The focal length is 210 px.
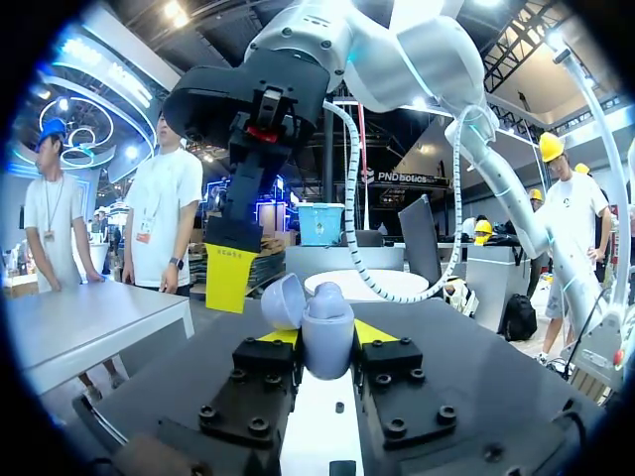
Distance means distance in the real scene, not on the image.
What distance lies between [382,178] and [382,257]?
483.1 centimetres

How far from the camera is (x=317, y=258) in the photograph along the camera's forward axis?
1402mm

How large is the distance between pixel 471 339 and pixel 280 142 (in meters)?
0.475

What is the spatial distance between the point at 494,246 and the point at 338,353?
2.126 metres

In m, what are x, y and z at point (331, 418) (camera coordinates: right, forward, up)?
(0.005, 0.176, -0.202)

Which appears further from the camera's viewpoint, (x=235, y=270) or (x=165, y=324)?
(x=165, y=324)

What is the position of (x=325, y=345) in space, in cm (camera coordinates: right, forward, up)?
(-0.1, 8.0, -4.3)

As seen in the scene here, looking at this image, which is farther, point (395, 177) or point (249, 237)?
point (395, 177)

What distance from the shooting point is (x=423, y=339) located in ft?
1.219

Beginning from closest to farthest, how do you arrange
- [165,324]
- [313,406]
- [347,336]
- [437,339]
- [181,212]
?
[347,336]
[313,406]
[437,339]
[165,324]
[181,212]

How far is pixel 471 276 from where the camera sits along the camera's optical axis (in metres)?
1.825

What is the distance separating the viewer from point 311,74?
0.107m

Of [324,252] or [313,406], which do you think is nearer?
[313,406]

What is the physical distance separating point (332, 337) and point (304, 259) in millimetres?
1332

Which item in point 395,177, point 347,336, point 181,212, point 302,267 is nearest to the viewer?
point 347,336

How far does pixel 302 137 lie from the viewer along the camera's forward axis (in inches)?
4.25

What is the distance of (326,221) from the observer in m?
1.488

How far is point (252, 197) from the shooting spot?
0.318ft

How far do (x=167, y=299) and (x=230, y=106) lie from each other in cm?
67.7

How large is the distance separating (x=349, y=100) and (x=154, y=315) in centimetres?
361.9

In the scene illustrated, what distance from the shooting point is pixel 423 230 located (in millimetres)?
1027

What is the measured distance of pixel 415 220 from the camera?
1.127m

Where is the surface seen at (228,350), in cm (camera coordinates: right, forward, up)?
(-18.9, 33.0, -20.7)
